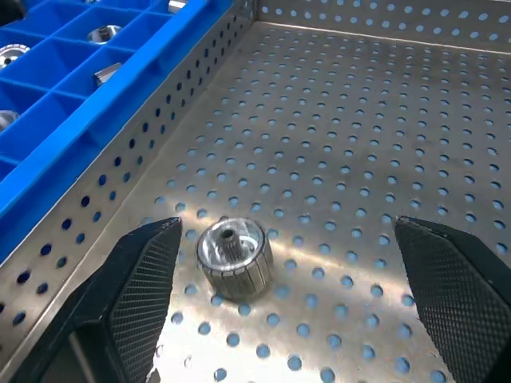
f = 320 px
Quick one: is the metal roller at [235, 257] under 20mm wide? no
Distance of the metal roller at [235, 257] from the lens? 161mm
camera to the bright blue plastic compartment tray at [69, 119] distance pls 171mm
